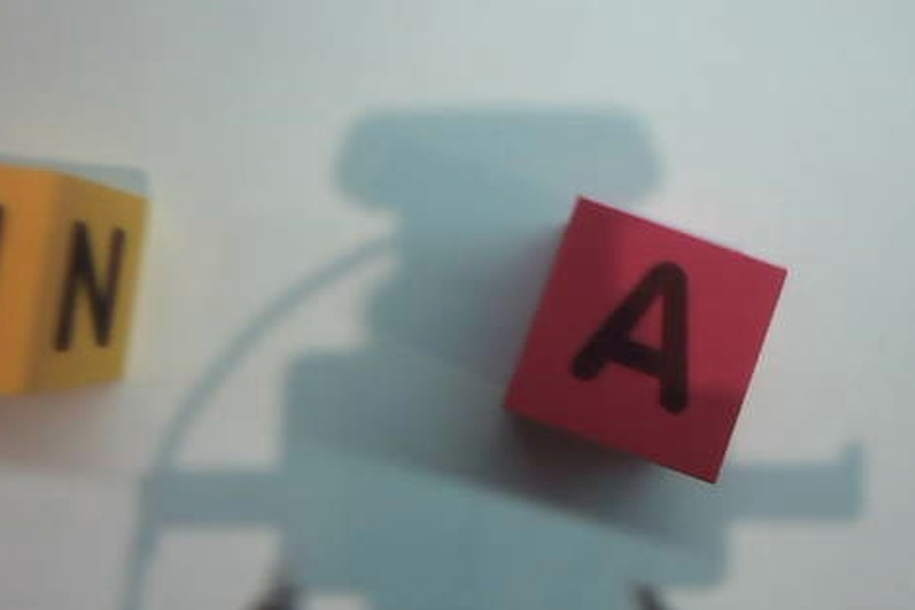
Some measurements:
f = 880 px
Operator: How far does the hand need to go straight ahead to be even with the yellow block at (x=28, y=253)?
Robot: 10.5cm.
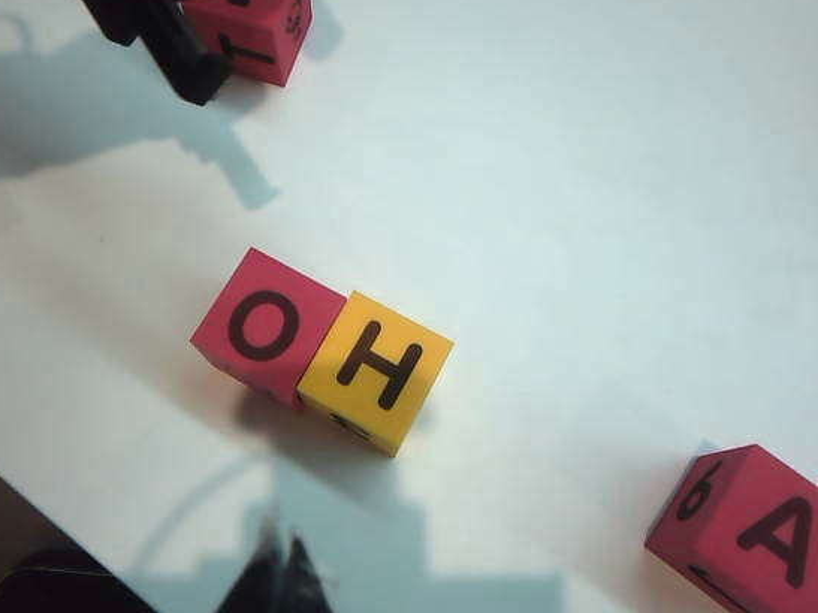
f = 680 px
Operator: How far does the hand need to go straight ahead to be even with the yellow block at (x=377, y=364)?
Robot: 16.6cm.
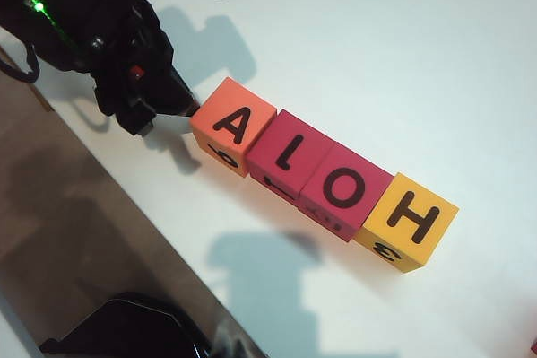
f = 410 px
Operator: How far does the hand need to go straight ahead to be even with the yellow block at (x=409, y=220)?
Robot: 17.5cm.
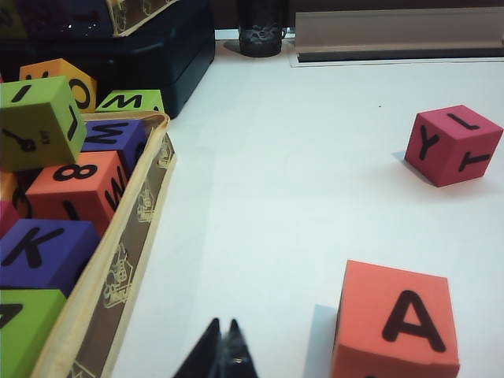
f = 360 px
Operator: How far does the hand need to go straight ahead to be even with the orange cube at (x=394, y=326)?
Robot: 5.1cm.
